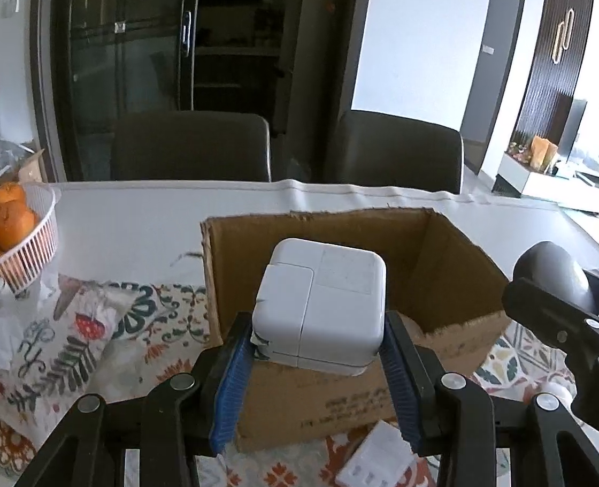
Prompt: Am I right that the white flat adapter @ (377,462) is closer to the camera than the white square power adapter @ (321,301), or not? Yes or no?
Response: no

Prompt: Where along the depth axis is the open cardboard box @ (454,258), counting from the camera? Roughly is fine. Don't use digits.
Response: two hundred ninety-seven millimetres

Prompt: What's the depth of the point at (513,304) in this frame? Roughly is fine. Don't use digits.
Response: one hundred seventeen millimetres

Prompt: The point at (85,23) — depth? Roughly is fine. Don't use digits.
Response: one thousand thirty-eight millimetres

